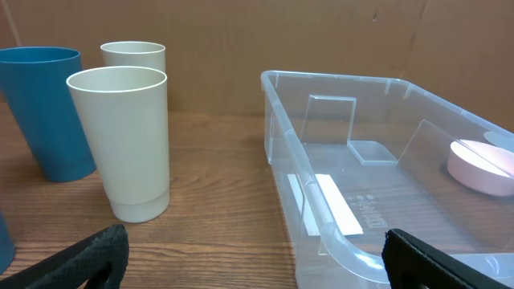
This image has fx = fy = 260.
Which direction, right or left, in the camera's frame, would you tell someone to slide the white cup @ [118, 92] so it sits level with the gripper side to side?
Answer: right
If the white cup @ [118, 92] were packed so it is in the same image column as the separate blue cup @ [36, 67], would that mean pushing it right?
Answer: no
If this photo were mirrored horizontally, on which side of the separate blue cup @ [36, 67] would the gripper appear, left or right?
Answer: left
